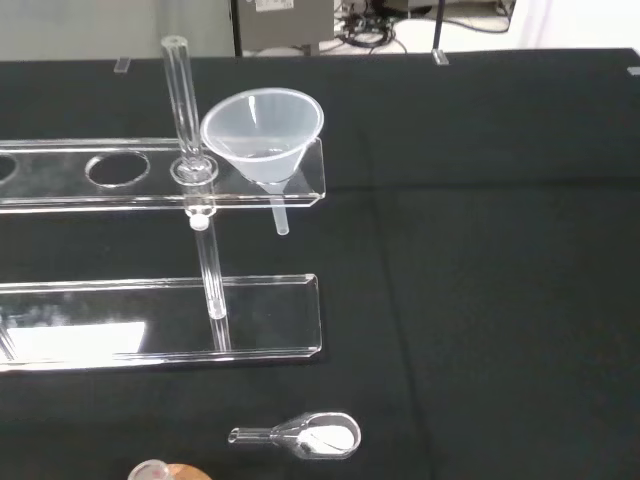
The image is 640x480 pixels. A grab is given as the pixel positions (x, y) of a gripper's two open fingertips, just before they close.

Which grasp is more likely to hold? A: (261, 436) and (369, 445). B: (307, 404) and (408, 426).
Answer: A

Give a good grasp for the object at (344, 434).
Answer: [[315, 409], [315, 471]]

